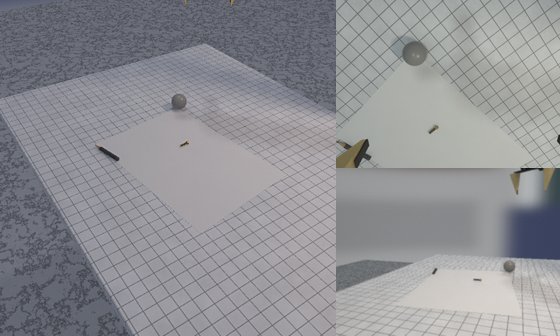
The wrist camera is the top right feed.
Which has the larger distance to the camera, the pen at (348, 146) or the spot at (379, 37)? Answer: the pen at (348, 146)
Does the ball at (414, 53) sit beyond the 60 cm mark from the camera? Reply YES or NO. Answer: NO
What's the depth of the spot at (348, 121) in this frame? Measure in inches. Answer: approximately 18.1 in
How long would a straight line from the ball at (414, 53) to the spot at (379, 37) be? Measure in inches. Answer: approximately 3.6 in
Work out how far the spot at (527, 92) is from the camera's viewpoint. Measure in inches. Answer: approximately 17.2 in
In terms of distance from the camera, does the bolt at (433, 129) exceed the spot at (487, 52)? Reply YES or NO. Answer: YES
